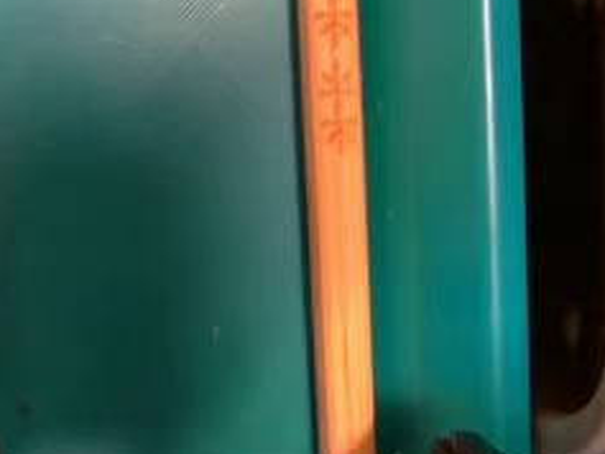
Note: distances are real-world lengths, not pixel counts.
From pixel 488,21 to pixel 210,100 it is 3 centimeters.
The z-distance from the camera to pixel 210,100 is 10 centimeters.
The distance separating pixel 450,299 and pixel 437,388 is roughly 1 centimeter.
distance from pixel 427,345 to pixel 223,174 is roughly 3 centimeters
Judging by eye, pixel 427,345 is 11 centimeters from the camera.
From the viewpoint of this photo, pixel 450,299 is 10 centimeters away.
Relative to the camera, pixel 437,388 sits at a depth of 11 centimeters.
